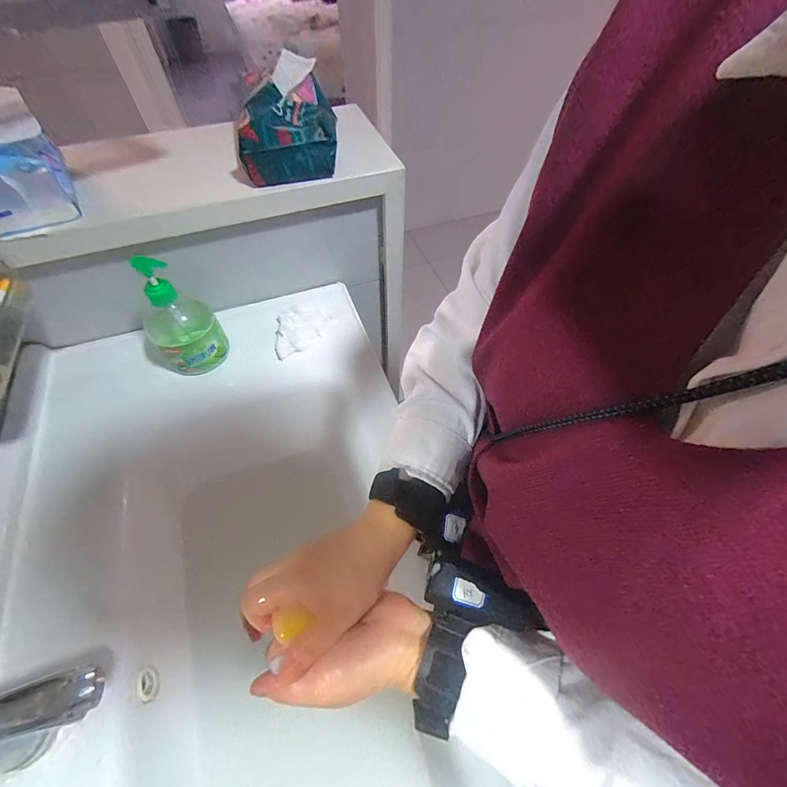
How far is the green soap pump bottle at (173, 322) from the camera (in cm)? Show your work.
Edge pixels: (131, 257), (210, 371)
Real span ≈ 18.0 cm
Span in pixels = √((210 − 131)² + (371 − 257)²) = 139 px
Focal length ≈ 370 px
Distance = focal length × real span / span in pixels = 370 × 18.0 / 139 = 47.9 cm
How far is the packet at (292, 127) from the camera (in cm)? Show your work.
Edge pixels: (285, 49), (285, 185)
Real span ≈ 16.9 cm
Span in pixels = 185 − 49 = 136 px
Distance = focal length × real span / span in pixels = 370 × 16.9 / 136 = 46.0 cm
